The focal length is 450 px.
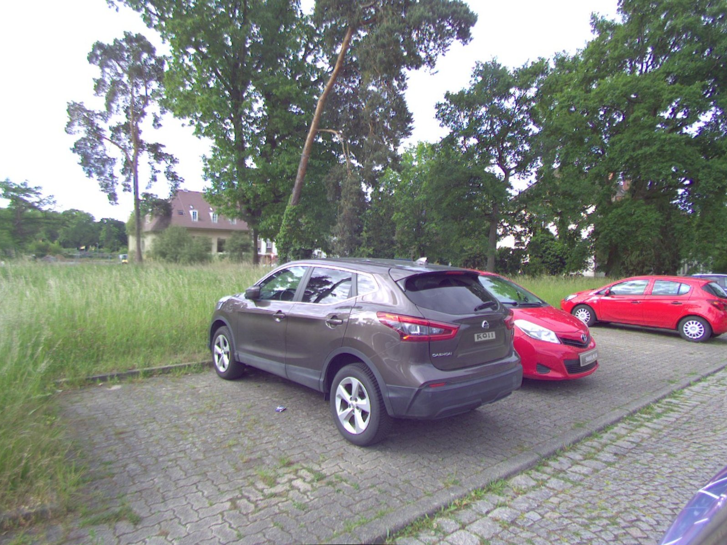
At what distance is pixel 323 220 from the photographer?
36812 millimetres

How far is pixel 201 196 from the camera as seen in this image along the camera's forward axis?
105 ft

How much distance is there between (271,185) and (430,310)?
32684 mm

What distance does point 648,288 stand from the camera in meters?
11.5

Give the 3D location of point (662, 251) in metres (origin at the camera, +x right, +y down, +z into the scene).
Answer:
(34.56, -2.31, 53.22)

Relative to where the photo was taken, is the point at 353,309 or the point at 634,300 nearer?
the point at 353,309

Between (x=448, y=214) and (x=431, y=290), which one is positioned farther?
(x=448, y=214)

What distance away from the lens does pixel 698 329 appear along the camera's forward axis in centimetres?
1072

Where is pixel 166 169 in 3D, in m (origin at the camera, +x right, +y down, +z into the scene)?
(-18.59, -9.39, 41.94)

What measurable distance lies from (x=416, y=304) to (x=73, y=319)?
583 centimetres

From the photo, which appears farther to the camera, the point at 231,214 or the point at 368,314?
the point at 231,214

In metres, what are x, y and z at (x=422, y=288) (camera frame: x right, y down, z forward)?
(0.58, 0.15, 4.51)

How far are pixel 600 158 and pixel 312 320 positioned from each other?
155ft

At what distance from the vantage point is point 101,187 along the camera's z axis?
40.9 meters

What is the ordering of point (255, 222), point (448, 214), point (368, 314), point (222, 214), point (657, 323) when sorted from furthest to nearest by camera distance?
point (448, 214)
point (222, 214)
point (255, 222)
point (657, 323)
point (368, 314)

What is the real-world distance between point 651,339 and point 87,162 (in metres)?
44.4

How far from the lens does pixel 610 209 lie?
39.9 meters

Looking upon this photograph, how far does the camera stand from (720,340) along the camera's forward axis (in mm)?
10573

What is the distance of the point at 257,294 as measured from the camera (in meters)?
5.30

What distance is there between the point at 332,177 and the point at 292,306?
24.1 meters

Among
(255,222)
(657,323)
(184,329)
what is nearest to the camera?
(184,329)

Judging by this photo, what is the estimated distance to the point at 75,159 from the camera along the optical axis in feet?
132

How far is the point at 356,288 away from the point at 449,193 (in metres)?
40.8
